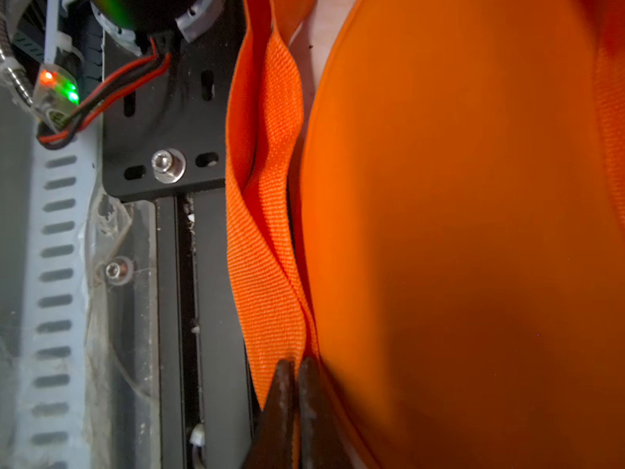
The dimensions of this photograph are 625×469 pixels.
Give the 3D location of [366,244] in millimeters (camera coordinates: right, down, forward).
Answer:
(19, 3, 97)

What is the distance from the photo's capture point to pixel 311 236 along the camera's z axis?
0.326 feet

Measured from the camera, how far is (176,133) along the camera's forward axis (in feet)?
0.387

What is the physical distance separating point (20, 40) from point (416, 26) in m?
0.218

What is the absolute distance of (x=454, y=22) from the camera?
105 mm

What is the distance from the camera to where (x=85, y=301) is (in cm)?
11.7

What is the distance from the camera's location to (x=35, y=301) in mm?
118

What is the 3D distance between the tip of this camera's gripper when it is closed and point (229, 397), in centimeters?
3.7

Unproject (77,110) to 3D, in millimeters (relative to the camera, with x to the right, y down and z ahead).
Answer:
(-100, -49, 103)

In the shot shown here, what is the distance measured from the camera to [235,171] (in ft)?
0.336

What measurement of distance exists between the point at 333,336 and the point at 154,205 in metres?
0.098

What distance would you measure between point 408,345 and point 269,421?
0.167 feet

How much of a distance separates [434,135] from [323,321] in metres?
0.077

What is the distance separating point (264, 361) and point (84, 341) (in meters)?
0.088

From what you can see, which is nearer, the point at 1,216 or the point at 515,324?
the point at 515,324

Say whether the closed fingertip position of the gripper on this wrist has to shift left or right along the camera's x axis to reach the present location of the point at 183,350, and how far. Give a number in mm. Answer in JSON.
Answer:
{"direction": "left", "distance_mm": 52}

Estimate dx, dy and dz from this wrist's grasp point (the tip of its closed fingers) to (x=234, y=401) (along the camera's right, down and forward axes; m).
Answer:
(-0.027, 0.018, 0.014)

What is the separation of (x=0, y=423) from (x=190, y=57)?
7.08 inches

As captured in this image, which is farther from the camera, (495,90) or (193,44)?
(193,44)

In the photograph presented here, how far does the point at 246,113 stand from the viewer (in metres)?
0.107

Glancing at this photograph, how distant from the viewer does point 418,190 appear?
100mm

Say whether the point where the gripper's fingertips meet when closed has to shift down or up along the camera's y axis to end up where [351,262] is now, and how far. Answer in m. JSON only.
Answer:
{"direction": "up", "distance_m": 0.038}

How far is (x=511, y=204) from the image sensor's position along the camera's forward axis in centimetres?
9.9

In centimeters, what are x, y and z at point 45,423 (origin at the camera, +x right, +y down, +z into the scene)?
(-11.8, 7.8, 11.1)
